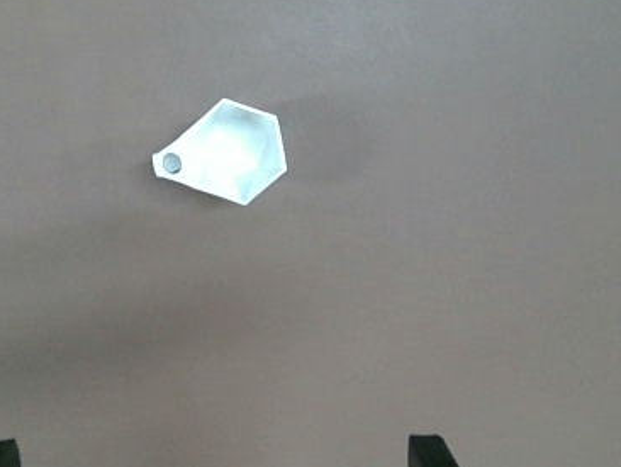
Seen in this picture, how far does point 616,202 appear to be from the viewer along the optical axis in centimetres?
65.5

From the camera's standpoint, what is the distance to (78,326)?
64.4cm

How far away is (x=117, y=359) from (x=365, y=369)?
0.822 feet

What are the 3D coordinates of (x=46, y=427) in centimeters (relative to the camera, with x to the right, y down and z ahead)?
(-27.3, 20.1, 66.6)

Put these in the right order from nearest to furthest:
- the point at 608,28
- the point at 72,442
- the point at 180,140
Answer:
the point at 180,140
the point at 608,28
the point at 72,442

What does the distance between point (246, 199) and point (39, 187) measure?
0.669ft

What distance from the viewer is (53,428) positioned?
2.188 ft

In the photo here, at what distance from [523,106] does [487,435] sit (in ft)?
1.107

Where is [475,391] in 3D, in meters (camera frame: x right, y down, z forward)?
(0.168, 0.161, 0.690)

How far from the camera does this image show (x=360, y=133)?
62.2cm

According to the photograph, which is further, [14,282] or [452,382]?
[452,382]

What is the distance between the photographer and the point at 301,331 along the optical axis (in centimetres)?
66.2

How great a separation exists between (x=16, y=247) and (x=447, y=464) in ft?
1.894

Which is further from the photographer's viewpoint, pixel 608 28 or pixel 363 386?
pixel 363 386

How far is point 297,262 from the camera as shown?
64.6 centimetres

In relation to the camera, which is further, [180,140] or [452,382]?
[452,382]

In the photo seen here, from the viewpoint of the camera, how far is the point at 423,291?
2.171 feet

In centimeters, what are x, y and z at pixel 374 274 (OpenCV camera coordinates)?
(6.1, 4.0, 65.4)

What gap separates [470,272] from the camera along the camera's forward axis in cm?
66.1

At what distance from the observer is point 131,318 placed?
647 mm

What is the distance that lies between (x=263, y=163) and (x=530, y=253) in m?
0.278

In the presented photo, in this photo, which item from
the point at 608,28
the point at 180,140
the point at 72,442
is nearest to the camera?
the point at 180,140
